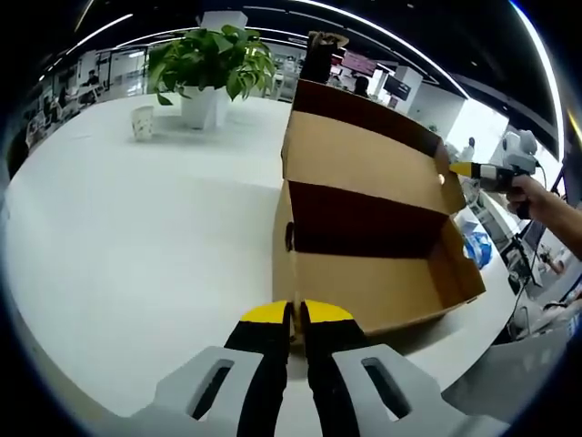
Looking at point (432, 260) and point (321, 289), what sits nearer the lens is point (321, 289).
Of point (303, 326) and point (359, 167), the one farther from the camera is point (359, 167).
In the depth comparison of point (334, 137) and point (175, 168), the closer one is point (334, 137).
